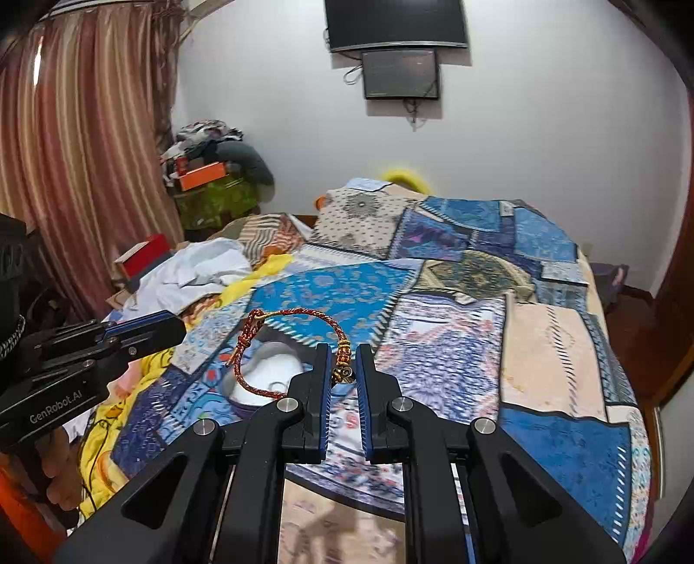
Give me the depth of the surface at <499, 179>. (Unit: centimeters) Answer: 119.3 centimeters
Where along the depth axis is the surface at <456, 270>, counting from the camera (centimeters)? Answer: 48.5 centimeters
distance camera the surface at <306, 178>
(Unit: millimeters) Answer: 1646 millimeters
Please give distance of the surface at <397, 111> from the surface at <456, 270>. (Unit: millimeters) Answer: 1167 millimeters
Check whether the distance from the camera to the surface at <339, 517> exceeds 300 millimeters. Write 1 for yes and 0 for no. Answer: 0
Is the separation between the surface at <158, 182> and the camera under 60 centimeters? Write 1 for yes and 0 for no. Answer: 0
